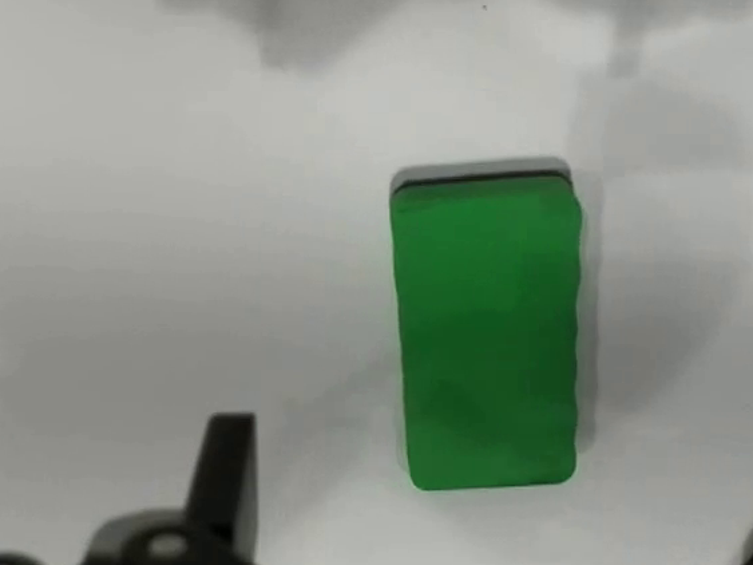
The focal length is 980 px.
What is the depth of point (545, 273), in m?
0.29
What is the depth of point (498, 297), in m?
0.29
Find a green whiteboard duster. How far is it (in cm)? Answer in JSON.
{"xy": [482, 225], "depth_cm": 28.4}
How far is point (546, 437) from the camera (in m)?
0.32
